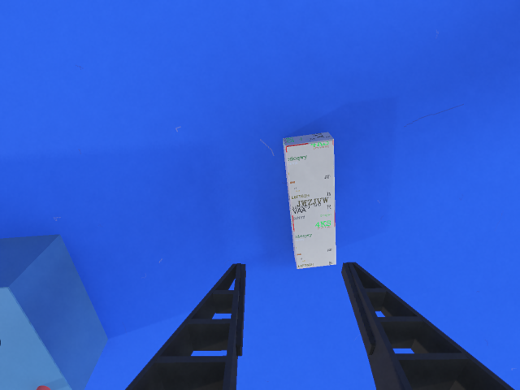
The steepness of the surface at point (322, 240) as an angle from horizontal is 0 deg.
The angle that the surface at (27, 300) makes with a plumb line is 0 deg.
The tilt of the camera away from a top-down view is 28 deg.
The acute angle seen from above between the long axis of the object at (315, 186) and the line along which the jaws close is 83 deg.
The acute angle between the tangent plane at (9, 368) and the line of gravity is 90 deg.
